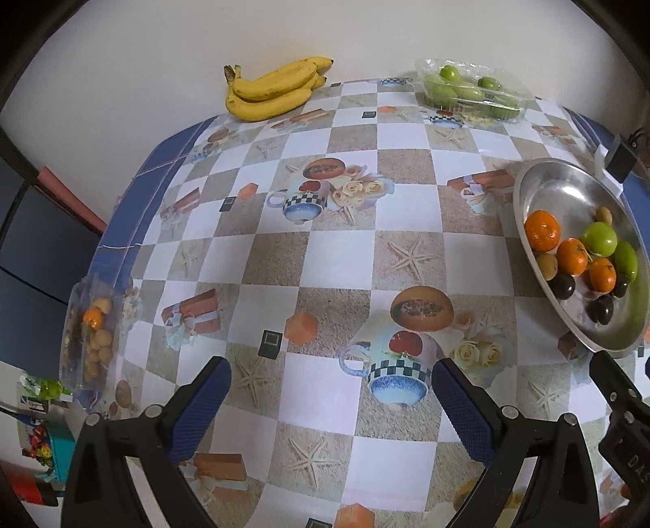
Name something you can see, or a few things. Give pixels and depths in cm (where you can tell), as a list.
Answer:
- clear plastic bag (91, 333)
- checked tablecloth (337, 260): 23.5 cm

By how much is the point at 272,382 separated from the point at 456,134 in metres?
0.369

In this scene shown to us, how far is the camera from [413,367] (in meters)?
0.181

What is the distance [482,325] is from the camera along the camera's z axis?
0.588 feet

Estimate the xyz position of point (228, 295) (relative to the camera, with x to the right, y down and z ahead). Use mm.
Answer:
(-107, 10, 251)

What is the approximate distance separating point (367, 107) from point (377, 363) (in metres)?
0.374

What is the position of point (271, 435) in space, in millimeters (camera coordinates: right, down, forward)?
(-50, 131, 186)

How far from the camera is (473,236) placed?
0.686 feet

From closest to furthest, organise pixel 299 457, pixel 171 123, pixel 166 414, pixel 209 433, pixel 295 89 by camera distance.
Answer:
pixel 166 414, pixel 299 457, pixel 209 433, pixel 295 89, pixel 171 123

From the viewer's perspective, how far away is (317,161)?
0.294m

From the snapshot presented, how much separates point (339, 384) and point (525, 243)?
19.7 cm

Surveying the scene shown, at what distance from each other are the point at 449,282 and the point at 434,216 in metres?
0.072

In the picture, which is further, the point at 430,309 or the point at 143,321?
the point at 143,321

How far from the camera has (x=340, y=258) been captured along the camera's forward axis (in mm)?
235

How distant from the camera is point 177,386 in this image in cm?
22.7

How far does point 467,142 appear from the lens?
25.2cm

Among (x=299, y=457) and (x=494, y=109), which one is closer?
(x=299, y=457)

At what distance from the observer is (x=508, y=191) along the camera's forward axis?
0.215 meters
